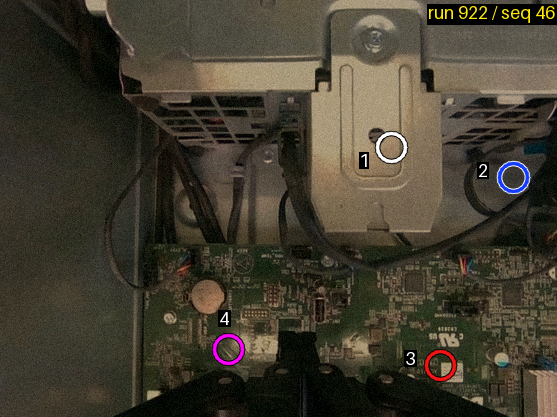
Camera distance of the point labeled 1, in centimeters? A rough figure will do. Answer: 13 cm
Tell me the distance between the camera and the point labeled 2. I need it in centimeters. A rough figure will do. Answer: 22 cm
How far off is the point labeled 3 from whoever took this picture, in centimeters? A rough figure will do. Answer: 20 cm
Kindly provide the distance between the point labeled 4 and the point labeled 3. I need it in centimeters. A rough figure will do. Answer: 13 cm
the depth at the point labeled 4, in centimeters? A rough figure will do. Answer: 21 cm
